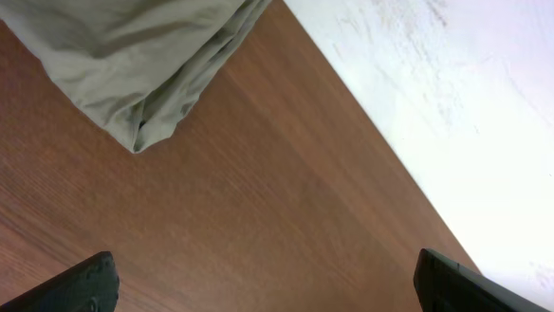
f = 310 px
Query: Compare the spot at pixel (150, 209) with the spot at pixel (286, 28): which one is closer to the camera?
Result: spot at pixel (150, 209)
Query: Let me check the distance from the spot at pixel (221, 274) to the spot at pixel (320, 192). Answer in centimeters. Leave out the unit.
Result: 18.4
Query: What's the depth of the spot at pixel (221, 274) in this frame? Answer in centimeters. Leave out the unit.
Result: 36.8
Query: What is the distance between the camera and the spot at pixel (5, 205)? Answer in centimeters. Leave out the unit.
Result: 26.1
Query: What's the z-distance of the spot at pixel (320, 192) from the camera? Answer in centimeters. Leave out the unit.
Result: 46.1
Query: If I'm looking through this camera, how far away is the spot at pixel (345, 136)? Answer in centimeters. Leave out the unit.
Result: 49.6
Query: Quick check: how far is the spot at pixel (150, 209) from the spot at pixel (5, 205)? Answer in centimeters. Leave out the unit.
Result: 12.3
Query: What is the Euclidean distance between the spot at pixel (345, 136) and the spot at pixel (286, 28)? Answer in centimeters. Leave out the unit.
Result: 18.6
